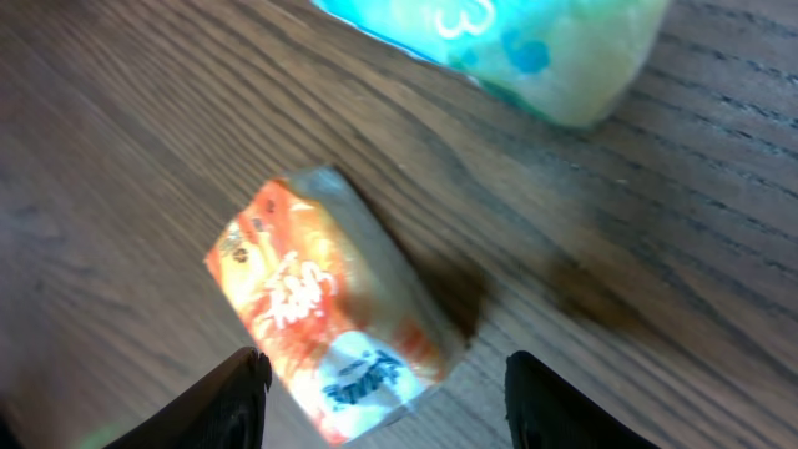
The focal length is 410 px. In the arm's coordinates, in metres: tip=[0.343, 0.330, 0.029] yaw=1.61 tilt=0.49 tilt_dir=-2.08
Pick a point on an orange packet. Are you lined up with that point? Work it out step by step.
Orange packet: pixel (353, 332)
Spot straight below the gripper: (416, 346)
Offset right in the picture ≈ -0.019 m
Offset up in the picture ≈ 0.001 m
Picture right, in the arm's axes = (cos(yaw), sin(yaw)) = (cos(1.61), sin(1.61)) = (-0.039, 0.999)
Picture up, in the arm's axes = (-sin(yaw), cos(yaw)) = (-0.999, -0.039)
Move = offset right × picture right + offset up × picture up = -0.019 × (-0.039, 0.999) + 0.001 × (-0.999, -0.039) = (0.000, -0.019) m
Target = tip + move = (0.343, 0.330) + (0.000, -0.019) = (0.343, 0.311) m
Length of the move = √(0.000² + (-0.019)²) = 0.019 m
Lined up (within 0.02 m)? 0.019 < 0.02, so yes
